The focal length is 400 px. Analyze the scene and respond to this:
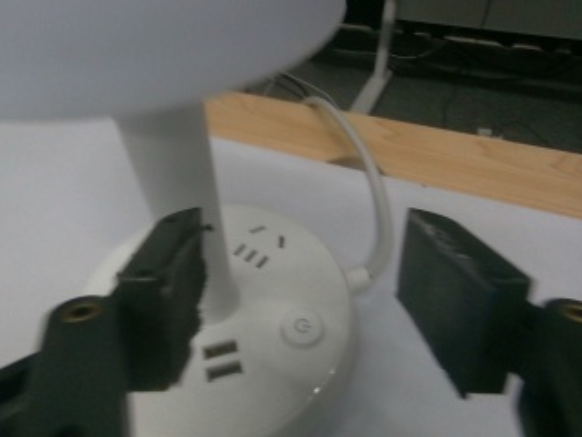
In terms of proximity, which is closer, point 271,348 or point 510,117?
point 271,348

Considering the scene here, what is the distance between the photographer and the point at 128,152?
0.338ft

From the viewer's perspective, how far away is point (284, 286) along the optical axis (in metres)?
0.170

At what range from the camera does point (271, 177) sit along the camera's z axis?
0.266m

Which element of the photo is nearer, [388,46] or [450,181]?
[450,181]

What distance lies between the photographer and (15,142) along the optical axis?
292 mm

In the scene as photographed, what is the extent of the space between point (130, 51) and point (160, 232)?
0.041 metres

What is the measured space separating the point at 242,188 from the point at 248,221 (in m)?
0.066

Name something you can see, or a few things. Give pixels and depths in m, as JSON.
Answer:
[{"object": "stem", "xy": [175, 192], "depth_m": 0.110}, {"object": "power button", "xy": [299, 330], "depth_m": 0.154}]

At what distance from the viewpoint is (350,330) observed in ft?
0.520

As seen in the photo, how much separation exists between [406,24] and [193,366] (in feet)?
6.261

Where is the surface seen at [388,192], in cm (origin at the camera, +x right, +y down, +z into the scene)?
(6.1, -1.7, 25.6)

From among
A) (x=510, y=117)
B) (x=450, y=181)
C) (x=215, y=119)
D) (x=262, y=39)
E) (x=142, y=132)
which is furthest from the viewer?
(x=510, y=117)

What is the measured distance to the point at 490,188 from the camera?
29.1 cm

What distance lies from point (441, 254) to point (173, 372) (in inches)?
2.25

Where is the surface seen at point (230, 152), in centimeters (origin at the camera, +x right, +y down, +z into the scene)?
(-4.4, -4.8, 28.5)

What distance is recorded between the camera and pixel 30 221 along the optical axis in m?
0.235

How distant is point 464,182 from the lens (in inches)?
11.62
